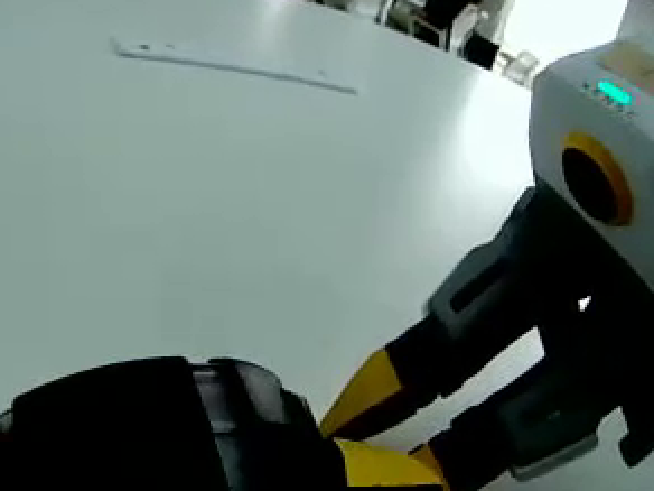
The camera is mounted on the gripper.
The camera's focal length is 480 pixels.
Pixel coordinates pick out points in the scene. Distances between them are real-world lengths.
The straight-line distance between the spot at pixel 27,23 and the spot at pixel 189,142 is 26.4 centimeters.
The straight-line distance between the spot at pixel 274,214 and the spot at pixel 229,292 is 8.0 centimeters.
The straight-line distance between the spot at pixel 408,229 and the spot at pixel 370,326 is 12.0 centimeters.
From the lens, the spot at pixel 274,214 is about 29.3 centimeters away.
